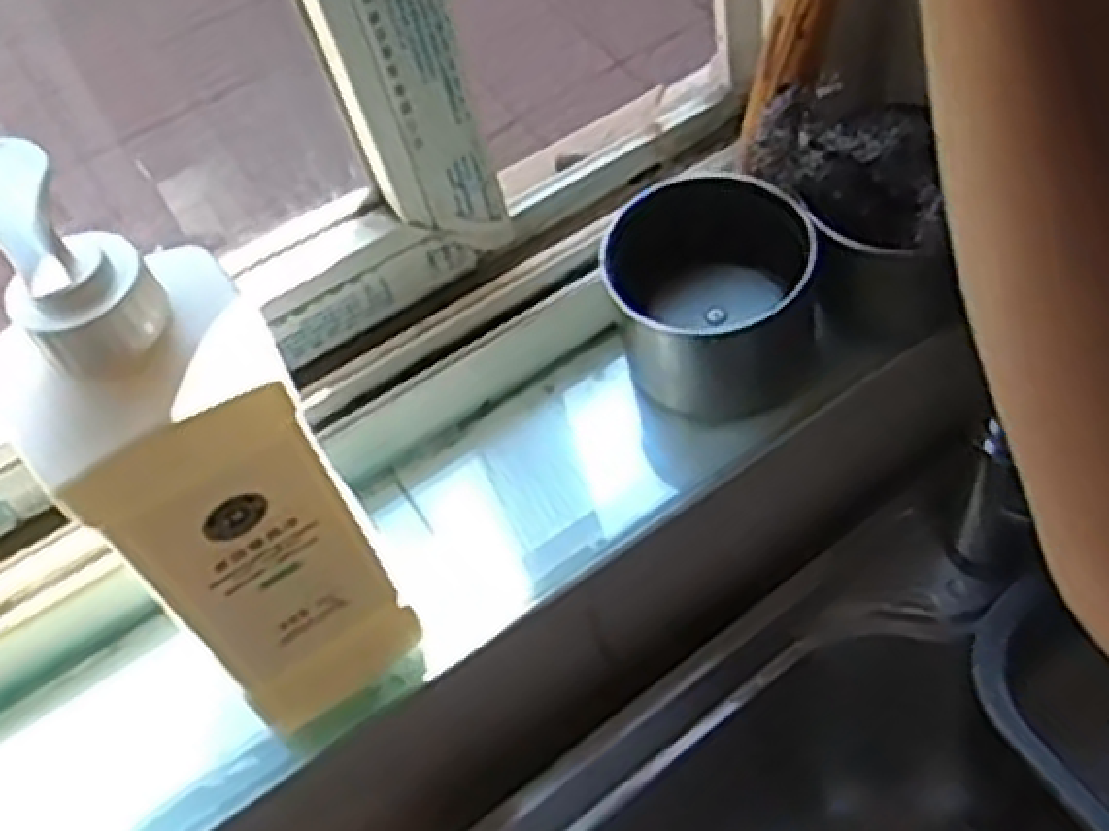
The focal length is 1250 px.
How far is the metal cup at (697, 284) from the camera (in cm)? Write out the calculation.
Edge pixels: (709, 174), (709, 426)
Actual span ~ 12.5 cm
Span in the image = 426 - 174 = 252 px
Distance from the camera = focal length * actual span / span in the image = 1250 * 12.5 / 252 = 62.0 cm
